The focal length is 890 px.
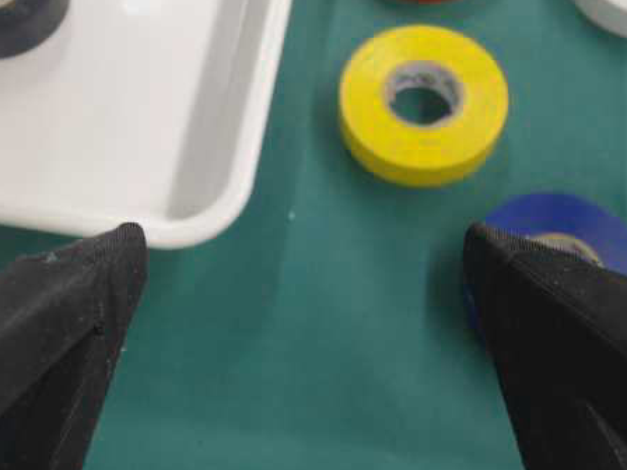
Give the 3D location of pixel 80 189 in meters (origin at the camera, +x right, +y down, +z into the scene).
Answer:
(-0.103, -0.020, 0.390)

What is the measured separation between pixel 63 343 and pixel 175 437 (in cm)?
23.4

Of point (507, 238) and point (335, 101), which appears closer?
point (507, 238)

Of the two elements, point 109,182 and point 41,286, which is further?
point 109,182

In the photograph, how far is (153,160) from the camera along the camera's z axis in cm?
39.6

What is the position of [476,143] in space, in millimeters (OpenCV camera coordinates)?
(70, -39, 383)

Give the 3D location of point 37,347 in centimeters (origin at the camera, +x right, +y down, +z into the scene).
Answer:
(-3.6, 1.5, 11.6)

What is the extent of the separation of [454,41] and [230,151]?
0.390ft

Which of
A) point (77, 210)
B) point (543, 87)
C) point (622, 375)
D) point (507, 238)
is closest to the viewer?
point (622, 375)

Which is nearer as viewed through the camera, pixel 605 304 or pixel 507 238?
pixel 605 304

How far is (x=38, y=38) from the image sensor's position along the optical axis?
0.412m

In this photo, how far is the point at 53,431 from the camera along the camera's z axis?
13.2 centimetres

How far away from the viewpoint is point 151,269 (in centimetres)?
37.8

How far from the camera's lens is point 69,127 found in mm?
402

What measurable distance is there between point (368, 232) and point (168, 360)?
0.329 ft

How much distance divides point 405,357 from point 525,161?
107 millimetres

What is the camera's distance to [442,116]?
0.409 metres

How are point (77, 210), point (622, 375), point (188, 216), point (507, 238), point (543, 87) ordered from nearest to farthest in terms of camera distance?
point (622, 375), point (507, 238), point (77, 210), point (188, 216), point (543, 87)

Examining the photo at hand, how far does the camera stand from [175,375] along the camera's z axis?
360mm

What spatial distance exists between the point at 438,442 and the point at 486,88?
0.508 feet

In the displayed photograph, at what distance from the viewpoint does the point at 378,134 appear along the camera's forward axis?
385 millimetres

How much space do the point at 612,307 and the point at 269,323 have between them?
10.33 inches

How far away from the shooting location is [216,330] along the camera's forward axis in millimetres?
367
